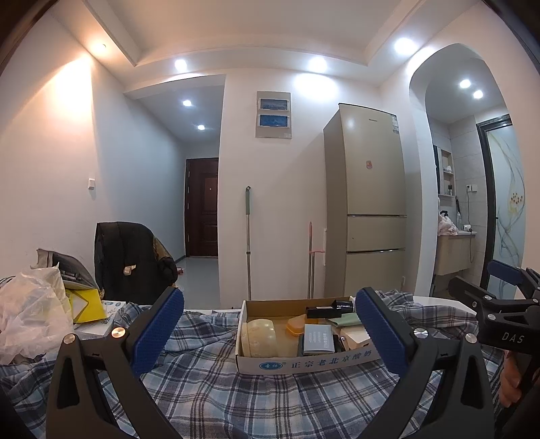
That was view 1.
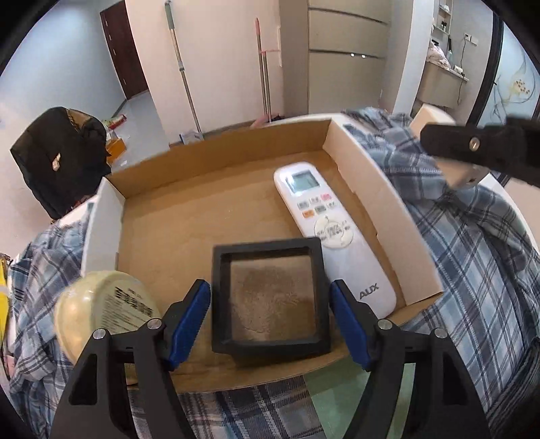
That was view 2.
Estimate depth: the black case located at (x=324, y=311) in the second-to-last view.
358 millimeters
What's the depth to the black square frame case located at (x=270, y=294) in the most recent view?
115 millimeters
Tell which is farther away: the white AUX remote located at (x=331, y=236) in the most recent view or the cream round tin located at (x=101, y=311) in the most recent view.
The white AUX remote
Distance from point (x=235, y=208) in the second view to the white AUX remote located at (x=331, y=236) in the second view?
83 millimeters
